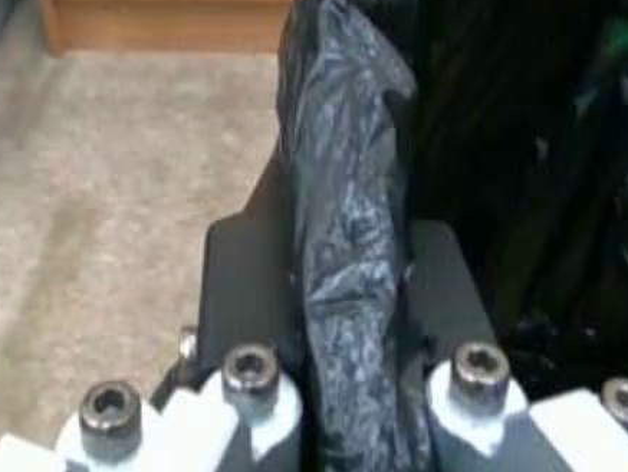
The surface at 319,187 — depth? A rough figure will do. Estimated at 0.11 metres.
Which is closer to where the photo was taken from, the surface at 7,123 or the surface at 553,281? Pretty sure it's the surface at 553,281.
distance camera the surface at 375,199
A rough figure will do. It's about 0.11 metres away.
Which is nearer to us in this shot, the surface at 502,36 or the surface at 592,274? The surface at 502,36 is closer to the camera.
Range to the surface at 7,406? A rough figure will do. Its depth is about 0.51 metres.
